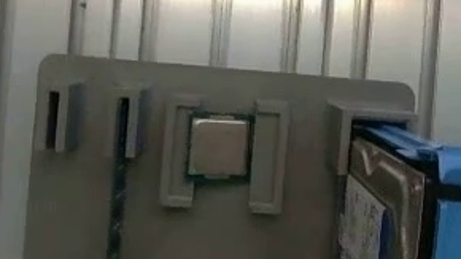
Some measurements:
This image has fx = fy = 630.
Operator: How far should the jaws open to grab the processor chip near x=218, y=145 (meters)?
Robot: 0.031
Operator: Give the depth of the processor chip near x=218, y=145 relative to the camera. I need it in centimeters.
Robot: 33.6
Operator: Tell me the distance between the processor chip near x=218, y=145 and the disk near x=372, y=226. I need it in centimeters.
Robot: 10.6
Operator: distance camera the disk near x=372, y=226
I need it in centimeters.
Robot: 25.8
